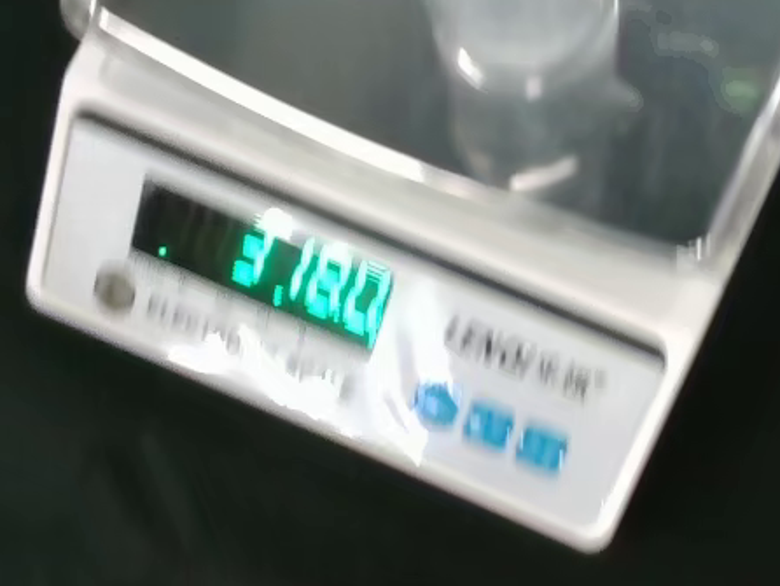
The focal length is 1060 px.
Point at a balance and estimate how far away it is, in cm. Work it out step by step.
Location: (413, 165)
Endpoints: (37, 222), (752, 222)
Apparent span = 752 - 37 = 715 px
True span ≈ 20.4 cm
Depth = focal length · true span / apparent span = 1060 · 20.4 / 715 = 30.2 cm
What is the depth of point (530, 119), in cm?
28.6
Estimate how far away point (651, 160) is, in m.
0.279
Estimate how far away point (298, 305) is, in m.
0.303
